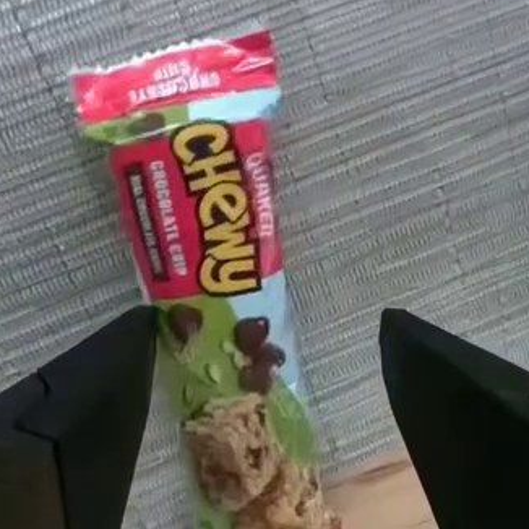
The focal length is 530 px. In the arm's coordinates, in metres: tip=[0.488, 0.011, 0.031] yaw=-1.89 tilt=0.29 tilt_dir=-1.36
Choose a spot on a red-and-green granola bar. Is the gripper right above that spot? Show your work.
Red-and-green granola bar: at (205, 296)
Going straight down, the gripper lands at: (276, 336)
Gap right in the image ≈ -0.016 m
Gap up in the image ≈ 0.011 m
Image right, in the arm's axes = (cos(yaw), sin(yaw)) = (cos(-1.89), sin(-1.89)) = (-0.314, -0.949)
Image up, in the arm's axes = (-sin(yaw), cos(yaw)) = (0.949, -0.314)
Move = gap right × image right + gap up × image up = -0.016 × (-0.314, -0.949) + 0.011 × (0.949, -0.314) = (0.015, 0.012) m
New position = tip + move = (0.488, 0.011) + (0.015, 0.012) = (0.503, 0.023) m
Length of the move = √(0.015² + 0.012²) = 0.019 m
Lined up (within 0.02 m)? 0.019 < 0.02, so yes
